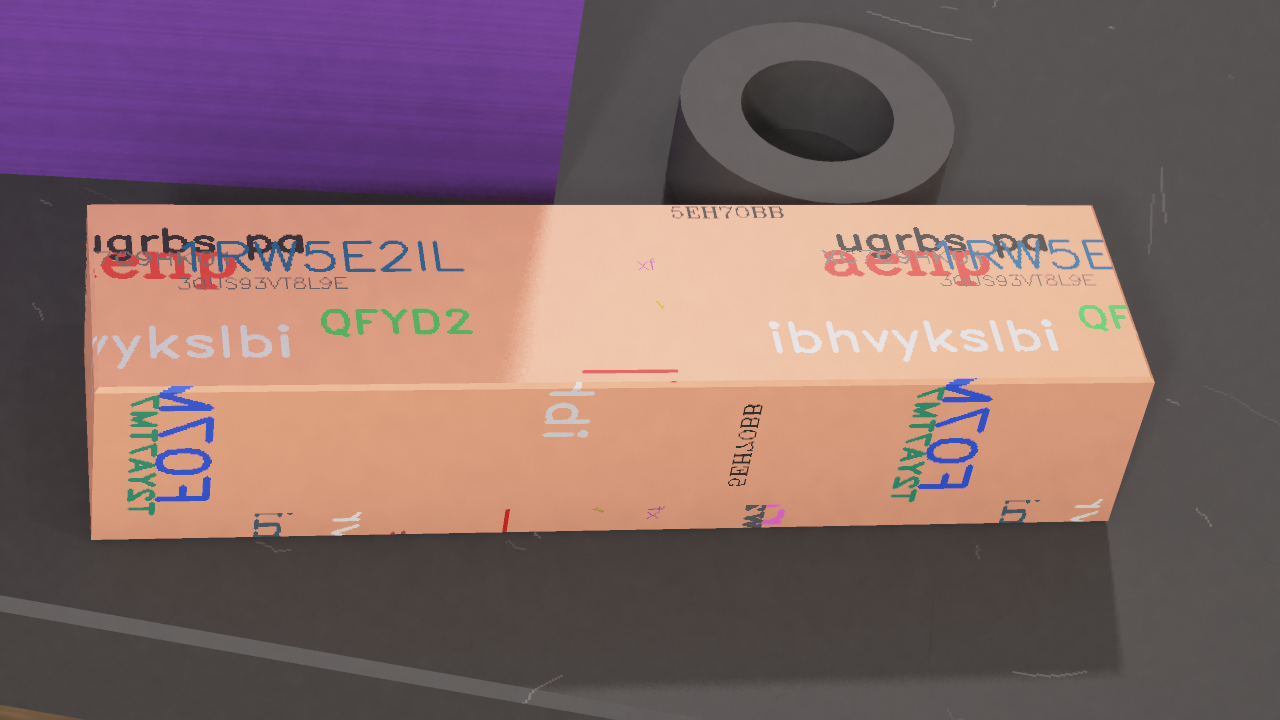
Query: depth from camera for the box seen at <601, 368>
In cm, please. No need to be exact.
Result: 59 centimetres.
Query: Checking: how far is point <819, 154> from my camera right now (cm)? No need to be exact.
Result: 70 centimetres.
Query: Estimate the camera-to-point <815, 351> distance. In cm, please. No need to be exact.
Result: 60 centimetres.
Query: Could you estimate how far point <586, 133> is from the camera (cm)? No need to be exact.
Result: 70 centimetres.
